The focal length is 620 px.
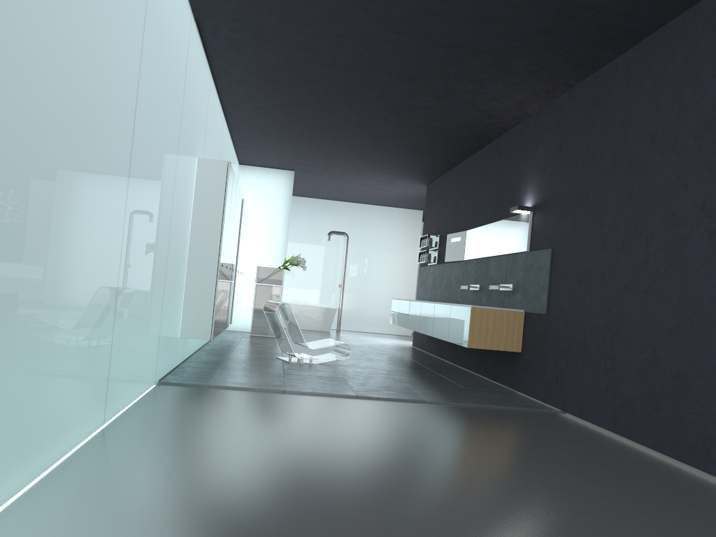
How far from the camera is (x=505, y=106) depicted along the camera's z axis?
27.4ft

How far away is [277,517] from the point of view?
2.97 metres

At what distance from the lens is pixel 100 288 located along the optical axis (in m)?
3.97

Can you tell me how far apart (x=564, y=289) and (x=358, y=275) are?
11.4m

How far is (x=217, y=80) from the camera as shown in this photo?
8.36 meters

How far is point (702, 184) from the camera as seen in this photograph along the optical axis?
4.94m

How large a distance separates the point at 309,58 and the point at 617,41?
3.34 metres

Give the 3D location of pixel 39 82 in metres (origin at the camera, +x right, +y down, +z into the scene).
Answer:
(-1.40, -0.87, 2.72)

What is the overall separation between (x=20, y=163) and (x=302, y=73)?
18.6 ft

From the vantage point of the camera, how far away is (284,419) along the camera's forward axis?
5186 millimetres

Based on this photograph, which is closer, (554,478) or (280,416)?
(554,478)

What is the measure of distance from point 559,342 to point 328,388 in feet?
8.84

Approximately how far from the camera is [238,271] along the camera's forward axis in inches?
448

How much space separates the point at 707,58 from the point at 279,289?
31.8 ft

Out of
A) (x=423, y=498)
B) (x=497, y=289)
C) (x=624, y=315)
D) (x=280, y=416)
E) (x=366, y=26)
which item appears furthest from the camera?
(x=497, y=289)

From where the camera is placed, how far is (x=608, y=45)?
20.2ft

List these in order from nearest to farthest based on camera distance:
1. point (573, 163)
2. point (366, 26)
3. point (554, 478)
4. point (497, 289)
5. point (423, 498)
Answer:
point (423, 498) → point (554, 478) → point (366, 26) → point (573, 163) → point (497, 289)

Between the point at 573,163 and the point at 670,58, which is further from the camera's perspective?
the point at 573,163

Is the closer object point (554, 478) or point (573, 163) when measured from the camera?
point (554, 478)

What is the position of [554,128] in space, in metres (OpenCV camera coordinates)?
(2.48, -1.94, 7.83)

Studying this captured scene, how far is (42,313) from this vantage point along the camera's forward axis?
302cm

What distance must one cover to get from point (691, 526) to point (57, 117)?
3.93 m

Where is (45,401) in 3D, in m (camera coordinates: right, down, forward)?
(-1.60, 0.61, 3.18)
